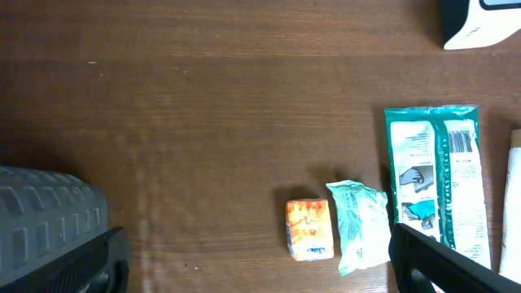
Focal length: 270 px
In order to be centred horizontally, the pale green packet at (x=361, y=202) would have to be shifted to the left.
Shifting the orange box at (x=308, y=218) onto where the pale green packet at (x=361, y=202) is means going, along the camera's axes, 6.2 centimeters right, 2.3 centimeters up and 1.4 centimeters back.
